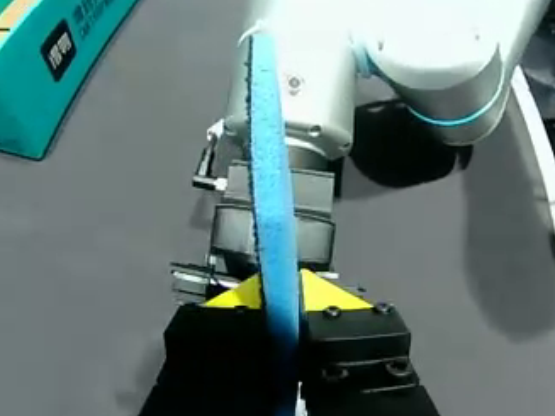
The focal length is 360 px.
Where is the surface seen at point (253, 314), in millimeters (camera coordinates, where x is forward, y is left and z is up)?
(97, 7, -30)

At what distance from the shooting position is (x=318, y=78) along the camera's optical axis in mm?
222

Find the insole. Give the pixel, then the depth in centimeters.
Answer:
[270, 160], 8.2 centimeters

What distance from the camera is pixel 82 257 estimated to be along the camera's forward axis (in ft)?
1.015

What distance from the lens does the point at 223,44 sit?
43.2cm

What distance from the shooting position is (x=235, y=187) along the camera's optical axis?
0.661 feet

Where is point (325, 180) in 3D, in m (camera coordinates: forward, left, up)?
(0.201, -0.027, 0.015)

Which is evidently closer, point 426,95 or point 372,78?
point 426,95

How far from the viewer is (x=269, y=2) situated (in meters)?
0.235

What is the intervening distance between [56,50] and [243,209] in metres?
0.311

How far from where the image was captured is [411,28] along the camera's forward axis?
204 mm

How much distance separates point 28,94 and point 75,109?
0.084 metres

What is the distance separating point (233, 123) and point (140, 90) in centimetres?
22.1

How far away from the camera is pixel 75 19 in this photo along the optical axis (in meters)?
0.333

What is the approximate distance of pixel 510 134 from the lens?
0.404 metres

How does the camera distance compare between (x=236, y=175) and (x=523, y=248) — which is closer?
(x=236, y=175)

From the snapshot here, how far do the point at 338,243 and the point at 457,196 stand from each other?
148 mm

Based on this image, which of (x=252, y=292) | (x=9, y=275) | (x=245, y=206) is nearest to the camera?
(x=252, y=292)
